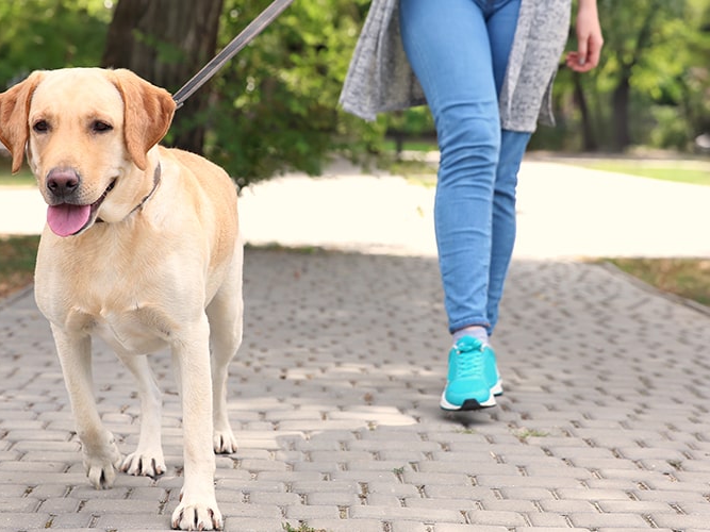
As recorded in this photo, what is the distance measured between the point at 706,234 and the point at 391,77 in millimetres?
9807

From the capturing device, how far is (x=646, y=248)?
12983 mm

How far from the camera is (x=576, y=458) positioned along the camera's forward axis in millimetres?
4517

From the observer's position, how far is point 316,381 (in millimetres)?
5888

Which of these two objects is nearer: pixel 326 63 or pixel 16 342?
pixel 16 342

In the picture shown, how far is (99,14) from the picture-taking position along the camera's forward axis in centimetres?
1355

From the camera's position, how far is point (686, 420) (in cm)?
521

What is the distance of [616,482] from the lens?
4198 mm

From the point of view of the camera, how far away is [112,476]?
3.98 metres

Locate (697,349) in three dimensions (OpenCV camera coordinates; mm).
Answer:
(1918, 468, 7068)

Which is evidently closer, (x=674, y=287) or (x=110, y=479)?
(x=110, y=479)

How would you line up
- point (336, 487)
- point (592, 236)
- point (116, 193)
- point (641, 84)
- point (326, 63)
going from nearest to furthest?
1. point (116, 193)
2. point (336, 487)
3. point (326, 63)
4. point (592, 236)
5. point (641, 84)

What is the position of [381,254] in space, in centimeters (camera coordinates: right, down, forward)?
(25, -10, 1170)

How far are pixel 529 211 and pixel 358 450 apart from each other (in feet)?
43.6

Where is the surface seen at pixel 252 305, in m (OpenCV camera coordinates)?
(-0.68, 0.26, 8.30)

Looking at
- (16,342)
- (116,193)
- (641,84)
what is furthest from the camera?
(641,84)

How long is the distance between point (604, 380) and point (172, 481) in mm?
2699

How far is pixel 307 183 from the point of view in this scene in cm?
2363

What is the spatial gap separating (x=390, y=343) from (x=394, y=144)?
14.5 feet

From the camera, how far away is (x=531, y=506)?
3885 mm

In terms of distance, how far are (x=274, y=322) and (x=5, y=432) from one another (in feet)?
9.98

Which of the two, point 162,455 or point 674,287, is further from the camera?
point 674,287

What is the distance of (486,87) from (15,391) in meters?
2.45
